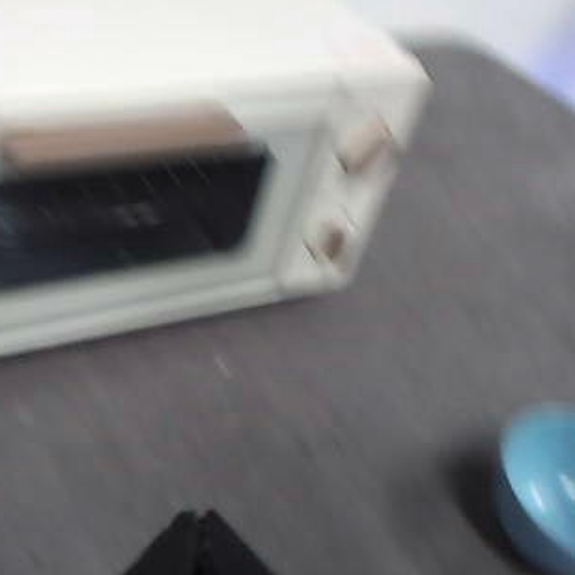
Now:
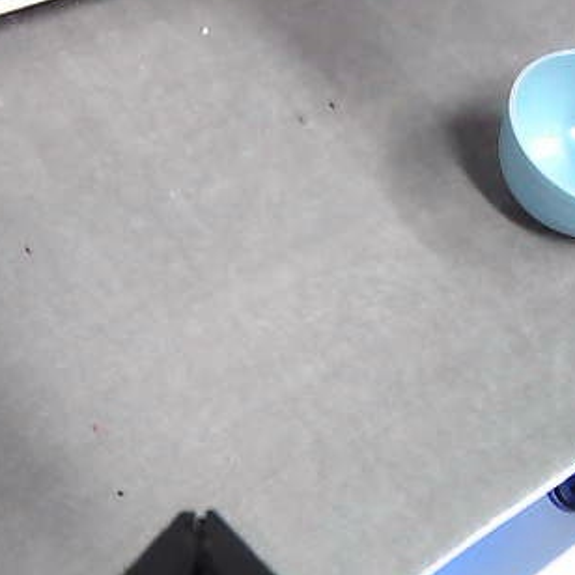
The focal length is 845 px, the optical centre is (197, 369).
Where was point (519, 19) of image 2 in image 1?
[506, 380]
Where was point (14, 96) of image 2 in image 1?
[40, 412]
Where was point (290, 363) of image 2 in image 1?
out of view
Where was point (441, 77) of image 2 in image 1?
[437, 425]
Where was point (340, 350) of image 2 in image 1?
out of view
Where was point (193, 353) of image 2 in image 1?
out of view
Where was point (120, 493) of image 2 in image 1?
out of view
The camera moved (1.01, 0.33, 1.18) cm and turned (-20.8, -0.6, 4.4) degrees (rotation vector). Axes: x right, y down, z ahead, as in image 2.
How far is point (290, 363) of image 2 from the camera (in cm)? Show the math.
Match in image 1: out of view, so can't triangulate
Estimated depth: about 44.8 cm
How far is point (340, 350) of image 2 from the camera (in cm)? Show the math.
Match in image 1: out of view, so can't triangulate
Estimated depth: about 45.5 cm
